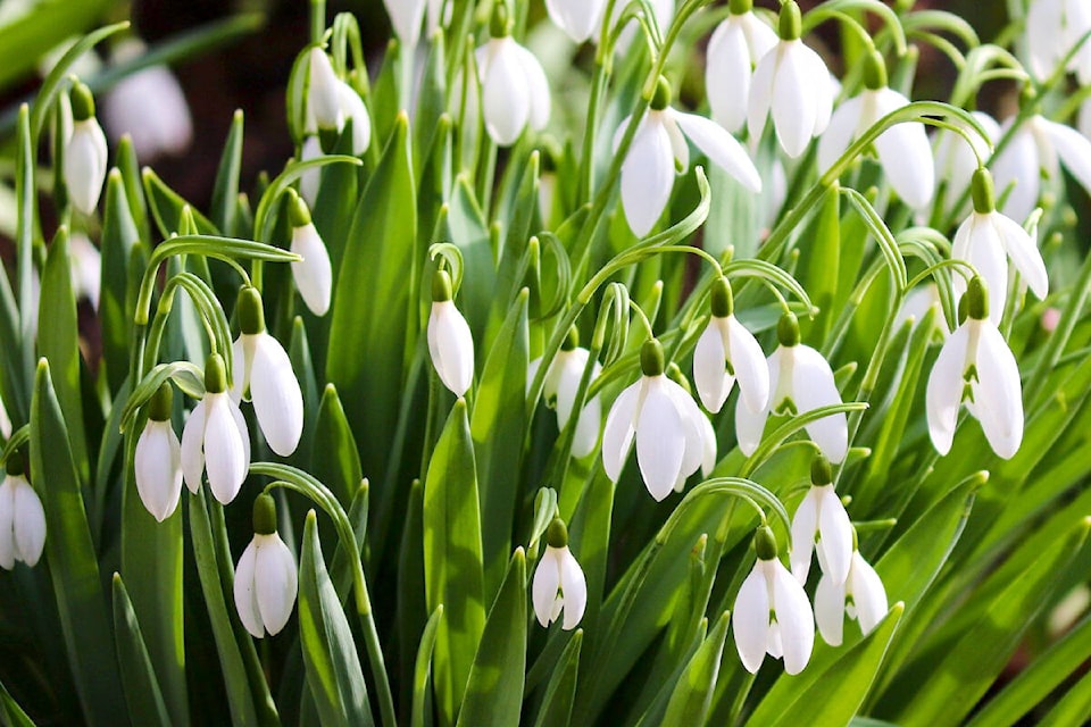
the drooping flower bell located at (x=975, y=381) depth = 36.1 cm
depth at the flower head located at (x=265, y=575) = 35.9 cm
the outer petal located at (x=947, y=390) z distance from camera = 35.8 cm
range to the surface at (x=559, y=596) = 36.9 cm
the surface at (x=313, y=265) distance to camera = 38.6 cm
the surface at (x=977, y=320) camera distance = 35.3 cm
